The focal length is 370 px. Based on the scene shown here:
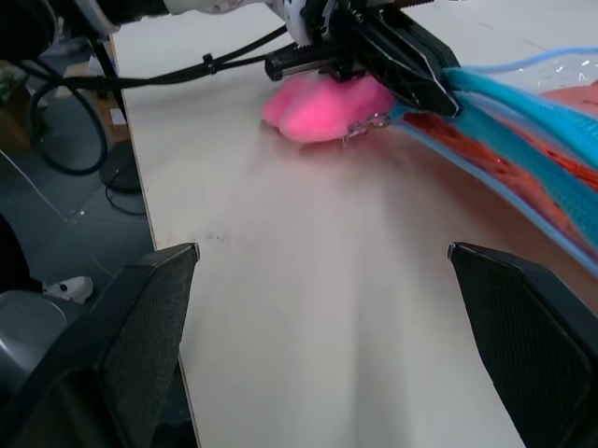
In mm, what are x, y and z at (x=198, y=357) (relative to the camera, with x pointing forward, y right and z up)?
(164, -43, -60)

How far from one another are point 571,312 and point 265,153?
221mm

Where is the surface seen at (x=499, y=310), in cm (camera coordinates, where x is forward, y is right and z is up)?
(7.8, 4.4, -1.8)

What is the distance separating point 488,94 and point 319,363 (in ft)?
0.45

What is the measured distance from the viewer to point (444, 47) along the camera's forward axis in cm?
17.7

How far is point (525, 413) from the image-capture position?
0.07m

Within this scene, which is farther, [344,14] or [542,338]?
[344,14]

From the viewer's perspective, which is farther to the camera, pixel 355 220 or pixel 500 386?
pixel 355 220

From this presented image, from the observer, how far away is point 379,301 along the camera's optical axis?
0.18 metres

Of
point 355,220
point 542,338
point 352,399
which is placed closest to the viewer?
point 542,338

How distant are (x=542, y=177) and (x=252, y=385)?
0.14m

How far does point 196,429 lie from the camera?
14.5cm

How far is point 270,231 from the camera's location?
21.7 centimetres

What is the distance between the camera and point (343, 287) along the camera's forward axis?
7.36 inches

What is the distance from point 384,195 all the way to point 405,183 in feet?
0.05

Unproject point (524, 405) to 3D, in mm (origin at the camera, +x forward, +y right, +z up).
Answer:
(69, 44, -35)

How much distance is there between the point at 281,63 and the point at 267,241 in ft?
0.33

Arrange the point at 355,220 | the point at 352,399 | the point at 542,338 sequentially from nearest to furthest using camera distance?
the point at 542,338 → the point at 352,399 → the point at 355,220

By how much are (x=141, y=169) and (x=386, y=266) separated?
181 millimetres

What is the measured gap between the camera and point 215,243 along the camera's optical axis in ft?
0.70

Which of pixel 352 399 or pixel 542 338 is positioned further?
pixel 352 399

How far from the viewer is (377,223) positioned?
21.1cm

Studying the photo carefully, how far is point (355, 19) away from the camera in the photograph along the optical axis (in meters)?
0.19
